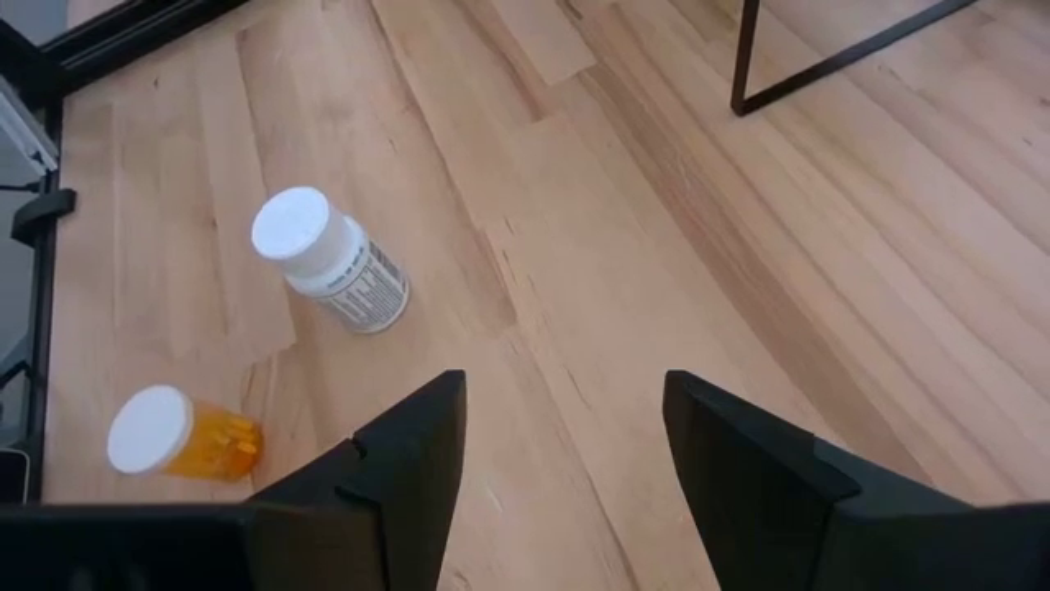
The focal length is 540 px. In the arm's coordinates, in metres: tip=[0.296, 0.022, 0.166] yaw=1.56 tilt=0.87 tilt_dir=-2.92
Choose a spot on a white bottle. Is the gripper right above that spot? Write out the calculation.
White bottle: at (328, 261)
Spot straight below the gripper: (636, 498)
Offset right in the picture ~ -0.140 m
Offset up in the picture ~ 0.108 m
Picture right, in the arm's axes = (cos(yaw), sin(yaw)) = (cos(1.56), sin(1.56)) = (0.011, 1.000)
Picture up, in the arm's axes = (-sin(yaw), cos(yaw)) = (-1.000, 0.011)
Move = offset right * picture right + offset up * picture up = -0.140 * (0.011, 1.000) + 0.108 * (-1.000, 0.011) = (-0.110, -0.139) m
Goal = tip + move = (0.296, 0.022) + (-0.110, -0.139) = (0.186, -0.117) m
Distance to move = sqrt((-0.110)**2 + (-0.139)**2) = 0.177 m
Lined up (within 0.02 m)? 0.177 >= 0.02, so no
